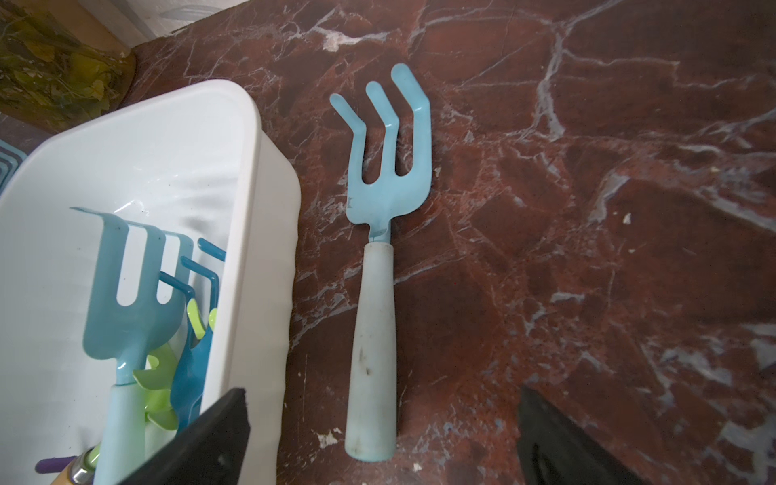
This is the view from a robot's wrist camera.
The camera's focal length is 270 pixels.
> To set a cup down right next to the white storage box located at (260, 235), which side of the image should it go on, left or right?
left
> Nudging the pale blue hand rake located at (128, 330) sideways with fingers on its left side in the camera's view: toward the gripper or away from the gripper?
toward the gripper
